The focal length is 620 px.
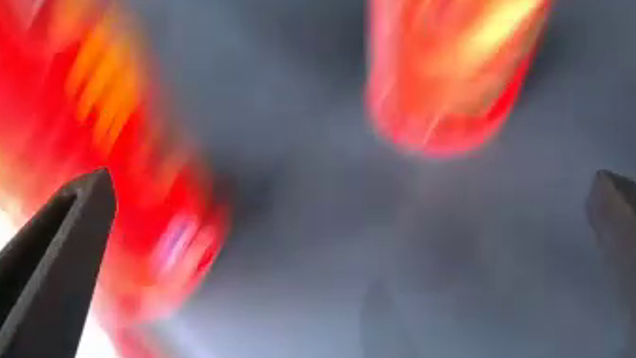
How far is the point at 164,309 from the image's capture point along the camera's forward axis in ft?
0.838

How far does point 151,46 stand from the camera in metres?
0.324

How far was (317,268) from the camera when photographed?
0.853 ft

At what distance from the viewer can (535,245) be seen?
0.257 m

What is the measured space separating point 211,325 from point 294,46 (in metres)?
0.145

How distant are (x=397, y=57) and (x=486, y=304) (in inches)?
4.06

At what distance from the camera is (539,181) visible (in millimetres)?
271

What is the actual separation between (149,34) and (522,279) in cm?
22.0

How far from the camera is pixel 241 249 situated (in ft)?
0.875

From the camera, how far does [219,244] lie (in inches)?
10.58

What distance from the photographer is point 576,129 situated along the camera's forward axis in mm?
281

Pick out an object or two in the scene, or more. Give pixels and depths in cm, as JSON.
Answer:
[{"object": "back can", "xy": [473, 2], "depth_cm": 19.4}]

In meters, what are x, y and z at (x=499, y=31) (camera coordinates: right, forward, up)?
(0.058, 0.206, 0.047)

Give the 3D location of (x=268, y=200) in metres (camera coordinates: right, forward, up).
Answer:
(-0.023, 0.277, -0.010)

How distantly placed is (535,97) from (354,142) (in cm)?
8.5

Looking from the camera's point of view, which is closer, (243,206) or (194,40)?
(243,206)
